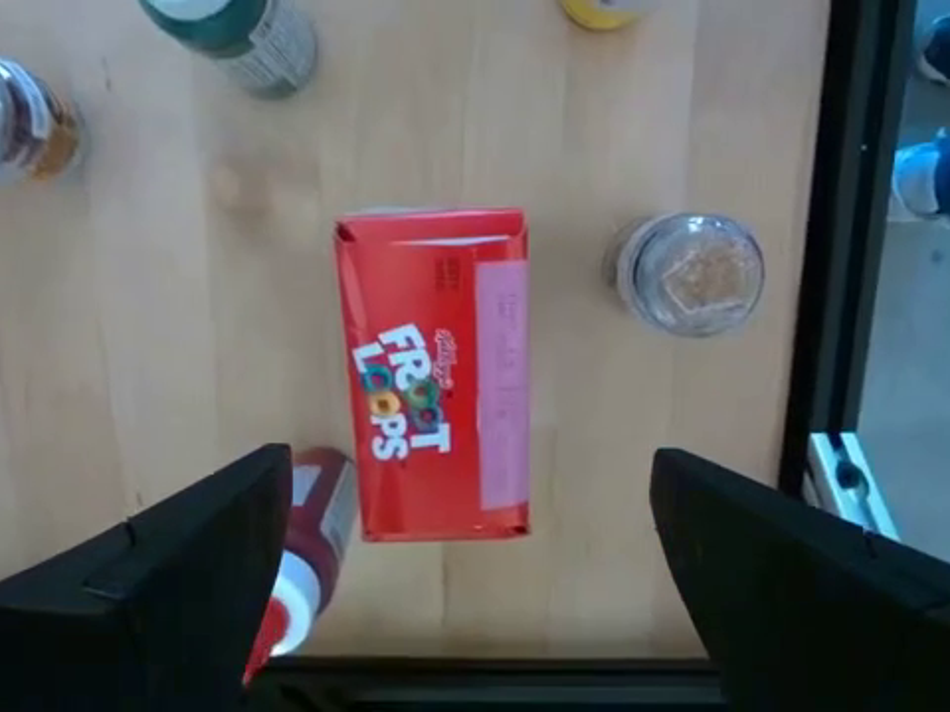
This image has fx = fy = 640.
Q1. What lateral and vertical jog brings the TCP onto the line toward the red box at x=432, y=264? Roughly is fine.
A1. 1 centimeter to the left, then 3 centimeters up

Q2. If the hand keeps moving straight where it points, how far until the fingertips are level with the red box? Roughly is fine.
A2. 4 centimeters

